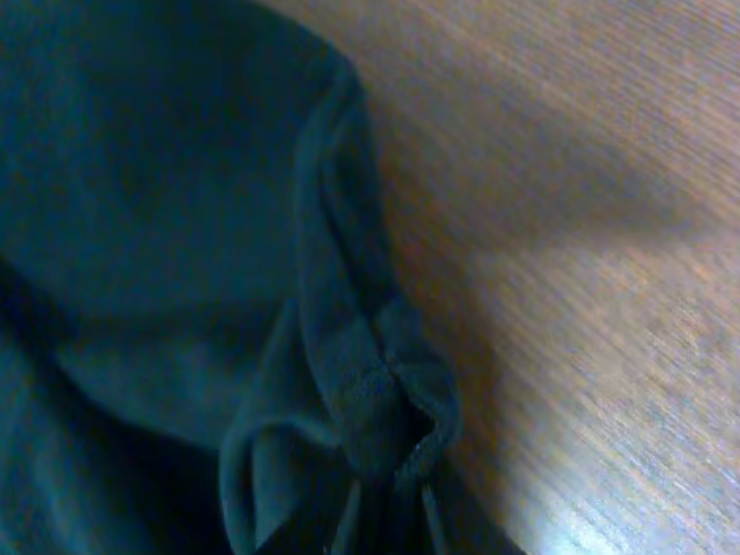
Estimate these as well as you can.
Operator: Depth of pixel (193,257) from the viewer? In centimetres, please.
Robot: About 19.3 centimetres from the camera.
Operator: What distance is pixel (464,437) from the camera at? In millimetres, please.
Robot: Approximately 160 millimetres.
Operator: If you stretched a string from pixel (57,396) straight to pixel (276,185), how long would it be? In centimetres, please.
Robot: Roughly 11.8 centimetres.
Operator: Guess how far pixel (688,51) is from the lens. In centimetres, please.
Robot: The depth is 14.4 centimetres.
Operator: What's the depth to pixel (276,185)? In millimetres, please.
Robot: Close to 184 millimetres.
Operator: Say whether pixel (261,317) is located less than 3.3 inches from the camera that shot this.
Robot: No
